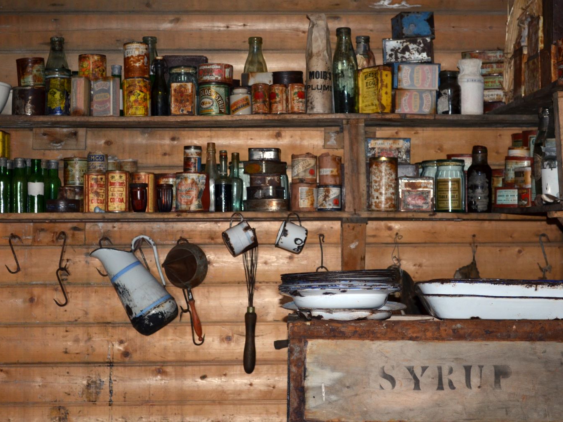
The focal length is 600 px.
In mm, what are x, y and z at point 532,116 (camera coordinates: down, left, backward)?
(-307, -814, -1917)

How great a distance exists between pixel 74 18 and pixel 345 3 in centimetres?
96

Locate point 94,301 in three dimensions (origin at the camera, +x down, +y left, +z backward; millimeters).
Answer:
(312, 647, -2081)

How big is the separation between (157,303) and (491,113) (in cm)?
123

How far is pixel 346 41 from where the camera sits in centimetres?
195

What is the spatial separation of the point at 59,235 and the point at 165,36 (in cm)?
79

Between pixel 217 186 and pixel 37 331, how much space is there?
82 cm

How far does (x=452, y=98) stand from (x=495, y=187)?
0.32m

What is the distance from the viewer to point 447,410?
1304 millimetres

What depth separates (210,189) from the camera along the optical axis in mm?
1928

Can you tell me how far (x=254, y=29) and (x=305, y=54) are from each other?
250 mm

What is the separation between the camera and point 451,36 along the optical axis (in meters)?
2.11

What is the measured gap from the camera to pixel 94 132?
2103 millimetres

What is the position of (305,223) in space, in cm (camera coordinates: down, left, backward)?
(4, -8, -208)

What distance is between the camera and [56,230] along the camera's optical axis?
2.09 m

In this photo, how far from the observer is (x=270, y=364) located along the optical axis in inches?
81.4

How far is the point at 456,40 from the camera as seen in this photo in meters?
2.11

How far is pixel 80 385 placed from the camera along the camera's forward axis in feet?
6.78
